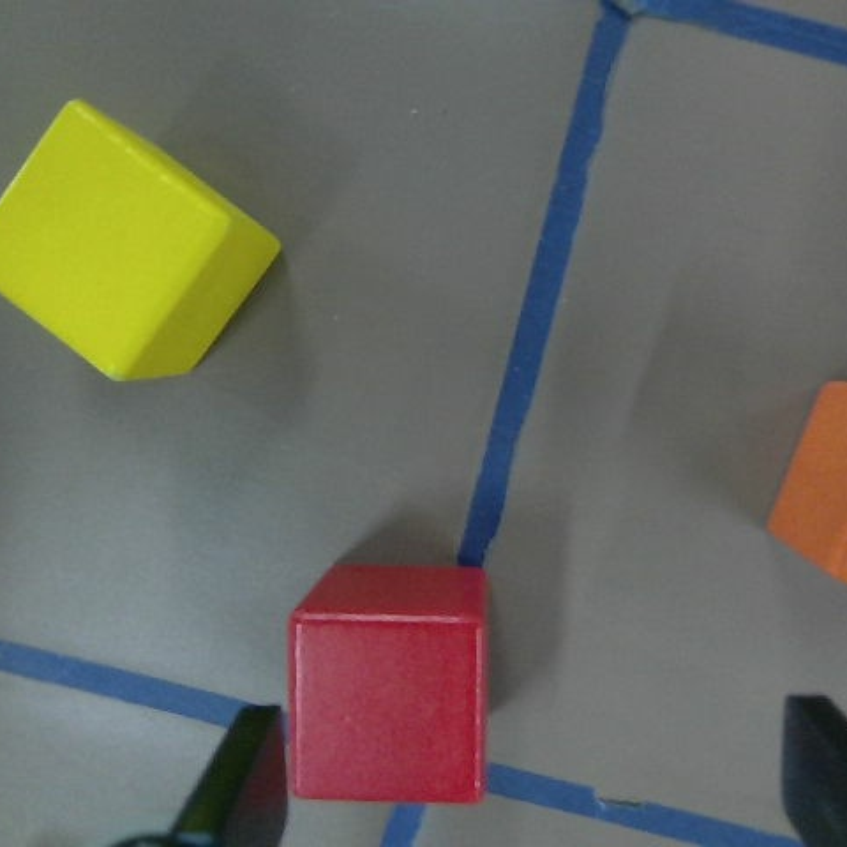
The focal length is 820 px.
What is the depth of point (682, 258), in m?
0.240
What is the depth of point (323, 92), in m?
0.239
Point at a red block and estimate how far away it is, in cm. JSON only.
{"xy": [387, 643], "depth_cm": 20.2}
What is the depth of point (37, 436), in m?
0.252
